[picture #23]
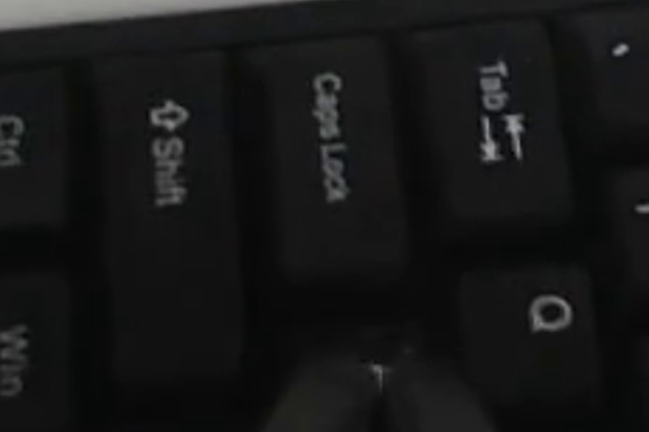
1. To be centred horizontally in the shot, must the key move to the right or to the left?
right
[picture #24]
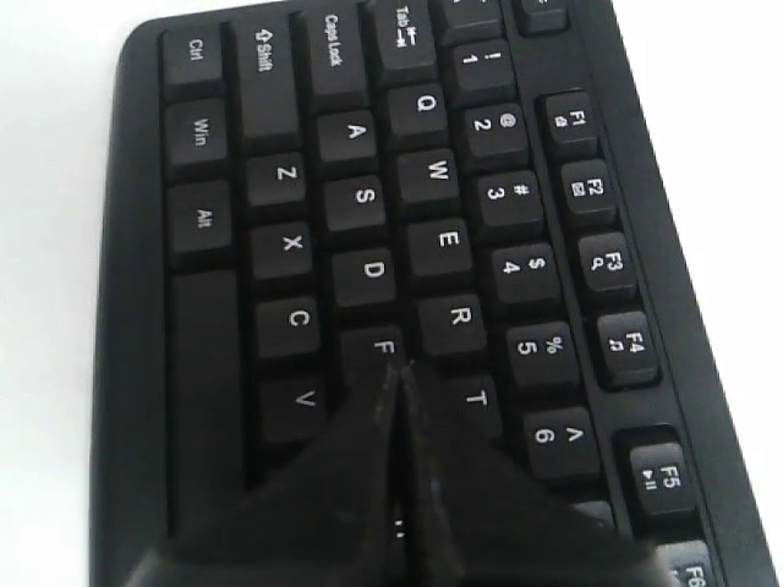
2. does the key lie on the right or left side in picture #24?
left
